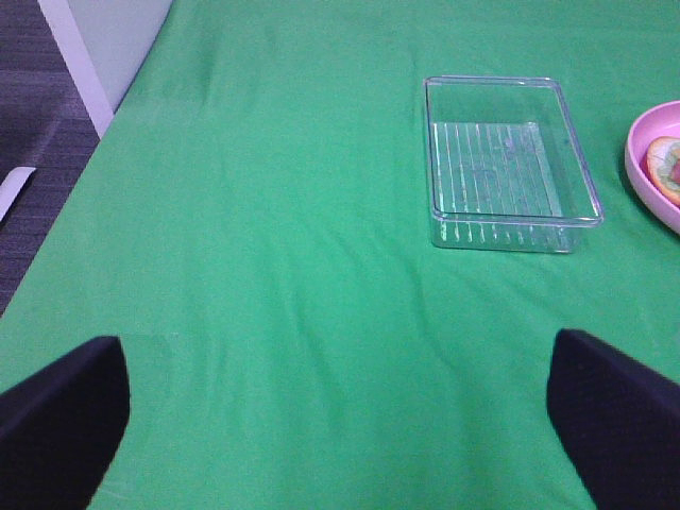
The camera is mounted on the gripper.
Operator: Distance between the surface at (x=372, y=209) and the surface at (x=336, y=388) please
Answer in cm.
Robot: about 17.5 centimeters
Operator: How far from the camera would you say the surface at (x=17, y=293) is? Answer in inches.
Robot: about 16.7 inches
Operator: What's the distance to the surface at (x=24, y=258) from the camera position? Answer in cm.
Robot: about 138.1 centimeters
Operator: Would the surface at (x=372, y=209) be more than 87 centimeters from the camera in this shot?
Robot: no
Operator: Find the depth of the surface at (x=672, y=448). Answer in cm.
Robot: about 8.2 centimeters
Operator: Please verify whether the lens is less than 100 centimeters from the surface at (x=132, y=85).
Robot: yes
